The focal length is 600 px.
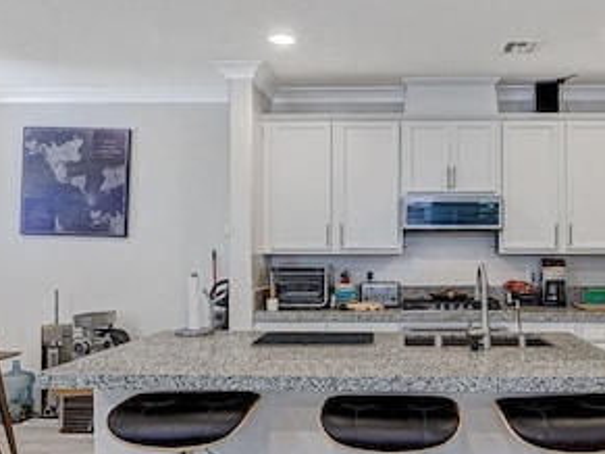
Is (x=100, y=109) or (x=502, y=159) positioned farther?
(x=100, y=109)

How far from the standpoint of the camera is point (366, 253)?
4.53 m

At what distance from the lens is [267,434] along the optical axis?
91.9 inches

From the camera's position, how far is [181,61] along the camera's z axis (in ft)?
14.3

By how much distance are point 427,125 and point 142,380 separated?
307cm

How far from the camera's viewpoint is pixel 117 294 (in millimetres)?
5180

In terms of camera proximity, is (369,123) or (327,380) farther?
(369,123)

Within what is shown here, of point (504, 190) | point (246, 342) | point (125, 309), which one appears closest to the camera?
point (246, 342)

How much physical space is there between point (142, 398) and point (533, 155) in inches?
131

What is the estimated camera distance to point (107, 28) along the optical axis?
148 inches

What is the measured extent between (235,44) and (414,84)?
55.0 inches

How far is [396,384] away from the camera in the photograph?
1.88 m

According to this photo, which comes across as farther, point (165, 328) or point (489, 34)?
point (165, 328)

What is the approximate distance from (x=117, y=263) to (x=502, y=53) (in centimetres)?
343

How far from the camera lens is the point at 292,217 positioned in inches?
180

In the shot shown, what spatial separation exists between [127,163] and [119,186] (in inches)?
7.8

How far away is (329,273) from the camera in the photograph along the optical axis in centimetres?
480

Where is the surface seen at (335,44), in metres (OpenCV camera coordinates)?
(0.24, -1.14, 3.81)

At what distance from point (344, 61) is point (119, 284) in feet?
8.54

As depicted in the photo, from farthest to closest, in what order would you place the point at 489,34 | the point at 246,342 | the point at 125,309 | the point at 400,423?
the point at 125,309
the point at 489,34
the point at 246,342
the point at 400,423

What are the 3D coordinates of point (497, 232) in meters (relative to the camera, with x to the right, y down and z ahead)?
(1.51, 0.04, 4.39)

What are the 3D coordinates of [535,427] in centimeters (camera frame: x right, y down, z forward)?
(72, 62, 173)

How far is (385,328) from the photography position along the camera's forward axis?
4.14m
